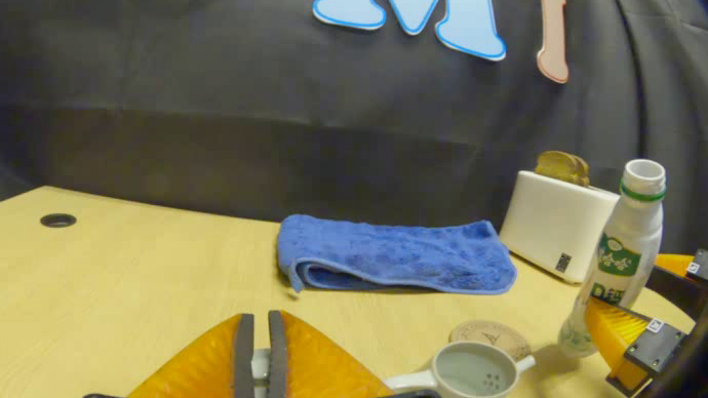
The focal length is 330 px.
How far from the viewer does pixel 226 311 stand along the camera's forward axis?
0.957 ft

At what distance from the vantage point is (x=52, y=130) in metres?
0.402

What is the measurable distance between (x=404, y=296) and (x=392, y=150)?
29.7cm

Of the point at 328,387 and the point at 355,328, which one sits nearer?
the point at 328,387

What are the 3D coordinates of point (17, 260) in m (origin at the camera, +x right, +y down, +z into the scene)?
(-0.362, 0.092, 0.220)

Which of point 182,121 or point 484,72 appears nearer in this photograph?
point 182,121

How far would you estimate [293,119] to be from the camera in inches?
20.82

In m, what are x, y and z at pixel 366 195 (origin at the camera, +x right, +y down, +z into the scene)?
(0.024, -0.007, 0.603)

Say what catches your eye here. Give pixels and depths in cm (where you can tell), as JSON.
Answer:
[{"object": "black cloth wall", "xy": [173, 74], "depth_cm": 44.6}, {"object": "white toaster", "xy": [557, 223]}, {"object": "folded blue towel", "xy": [396, 253], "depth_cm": 44.5}]

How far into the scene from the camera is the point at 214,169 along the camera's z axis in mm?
524

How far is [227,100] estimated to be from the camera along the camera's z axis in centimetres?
48.8

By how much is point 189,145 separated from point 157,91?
0.119 meters

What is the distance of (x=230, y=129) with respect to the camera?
1.662ft

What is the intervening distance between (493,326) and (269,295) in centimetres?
26.2

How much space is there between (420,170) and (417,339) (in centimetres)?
37.5

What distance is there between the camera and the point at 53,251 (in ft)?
0.896

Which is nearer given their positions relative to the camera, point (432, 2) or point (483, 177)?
point (432, 2)

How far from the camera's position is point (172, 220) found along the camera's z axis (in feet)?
1.612
